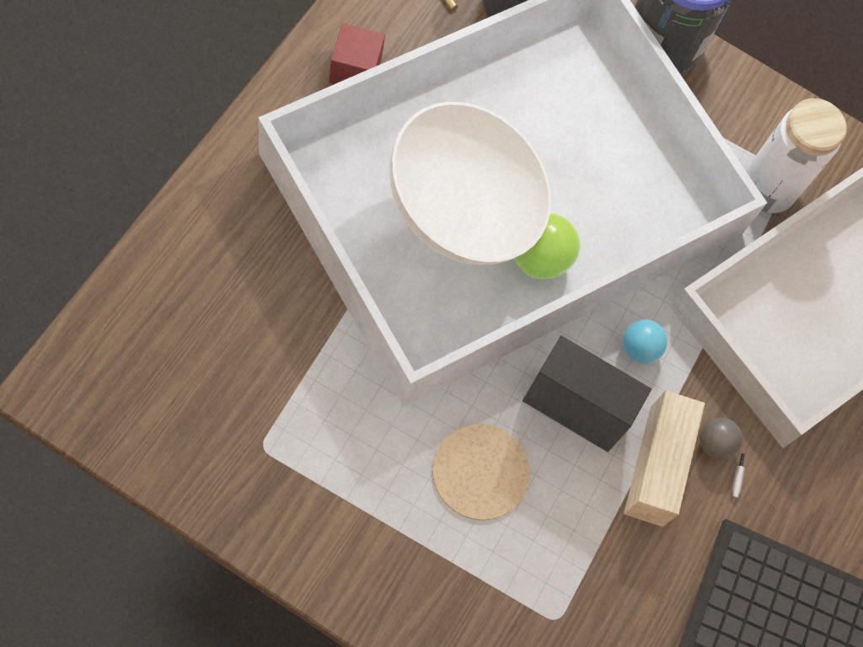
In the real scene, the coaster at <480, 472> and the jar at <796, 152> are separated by 0.43 m, point to point.
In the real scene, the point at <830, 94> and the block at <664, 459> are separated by 1.34 m, point to point.
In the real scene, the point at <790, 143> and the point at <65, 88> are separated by 1.34 m, point to point.
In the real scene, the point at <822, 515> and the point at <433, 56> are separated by 0.59 m, point to point.
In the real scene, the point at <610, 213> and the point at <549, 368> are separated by 0.23 m, point to point.
